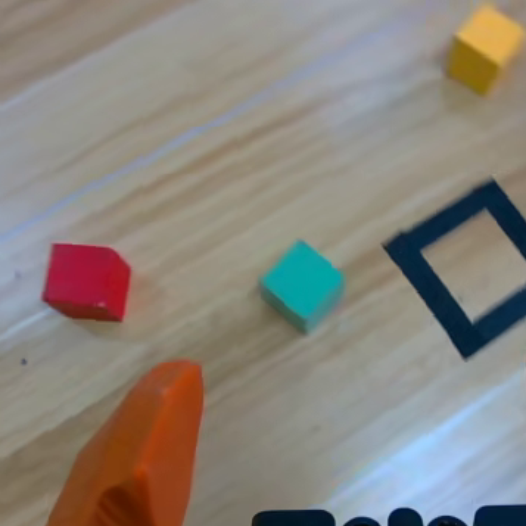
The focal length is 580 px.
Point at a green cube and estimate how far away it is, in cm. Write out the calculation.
Location: (301, 286)
Edges: (280, 312), (327, 260)
Apparent size = √((327 - 280)² + (312 - 260)²) = 70 px
True size ≈ 4.6 cm
Depth = focal length × true size / apparent size = 580 × 4.6 / 70 = 38.1 cm
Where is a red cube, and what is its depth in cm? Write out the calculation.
Location: (87, 279)
Edges: (46, 275), (128, 288)
Apparent size = √((128 - 46)² + (288 - 275)²) = 83 px
True size ≈ 5.2 cm
Depth = focal length × true size / apparent size = 580 × 5.2 / 83 = 36.3 cm
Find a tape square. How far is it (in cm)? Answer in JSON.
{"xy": [479, 267], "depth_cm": 42.2}
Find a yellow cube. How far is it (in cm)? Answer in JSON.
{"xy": [485, 47], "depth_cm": 42.1}
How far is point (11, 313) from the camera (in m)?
0.404
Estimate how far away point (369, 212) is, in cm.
43.0
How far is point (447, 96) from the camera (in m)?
0.455
